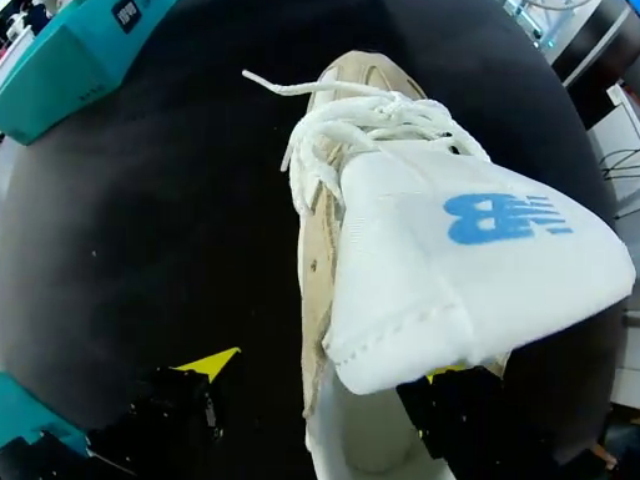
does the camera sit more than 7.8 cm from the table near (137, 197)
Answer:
Yes.
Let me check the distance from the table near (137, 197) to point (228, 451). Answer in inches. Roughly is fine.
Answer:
About 9 in.
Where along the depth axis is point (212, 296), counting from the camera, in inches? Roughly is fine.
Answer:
7 in from the camera.
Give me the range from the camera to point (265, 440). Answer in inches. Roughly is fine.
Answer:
Close to 6 in.
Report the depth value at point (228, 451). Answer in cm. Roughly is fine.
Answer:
14 cm or so.
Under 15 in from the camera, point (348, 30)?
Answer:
Yes.
